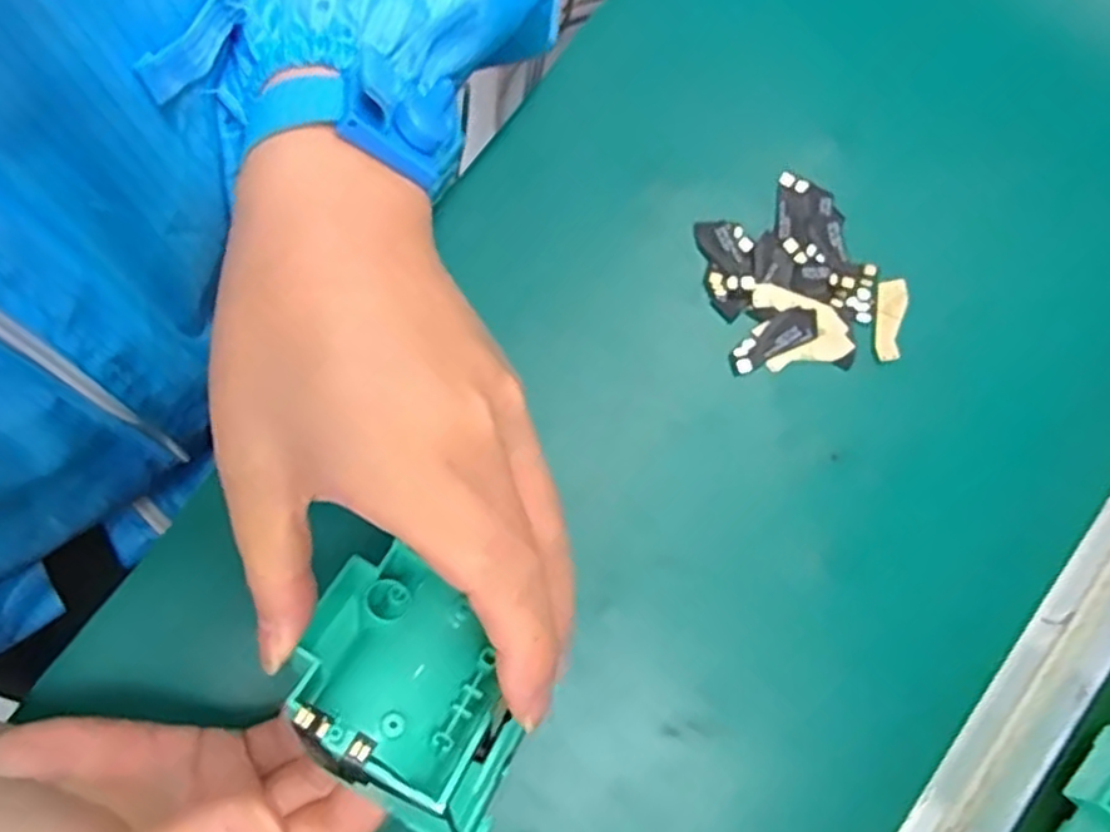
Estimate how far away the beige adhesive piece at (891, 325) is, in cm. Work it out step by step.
Endpoints: (894, 278), (887, 362)
Actual span ≈ 3.6 cm
Span in pixels = √((894 - 887)² + (362 - 278)²) = 84 px
Focal length ≈ 840 px
Depth = focal length × actual span / span in pixels = 840 × 3.6 / 84 = 36.0 cm
